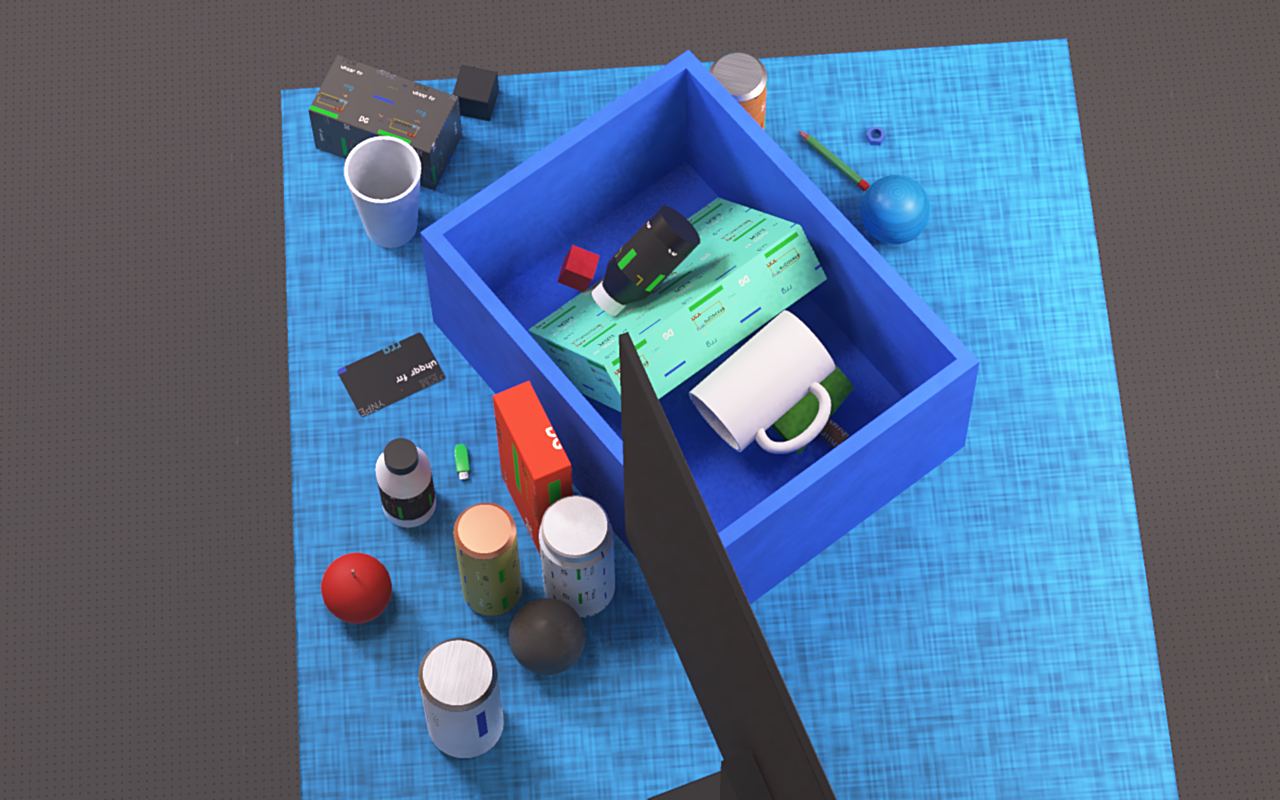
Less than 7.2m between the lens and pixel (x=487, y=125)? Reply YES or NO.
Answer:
YES
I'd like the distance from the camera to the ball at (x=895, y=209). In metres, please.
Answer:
3.11
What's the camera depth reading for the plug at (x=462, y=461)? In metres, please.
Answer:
3.06
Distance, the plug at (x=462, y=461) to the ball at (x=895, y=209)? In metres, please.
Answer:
0.46
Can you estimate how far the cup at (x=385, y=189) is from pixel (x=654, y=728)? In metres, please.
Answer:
0.58
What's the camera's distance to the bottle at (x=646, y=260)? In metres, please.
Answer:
2.97
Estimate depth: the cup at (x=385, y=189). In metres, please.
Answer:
3.16
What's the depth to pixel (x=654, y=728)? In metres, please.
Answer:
2.96
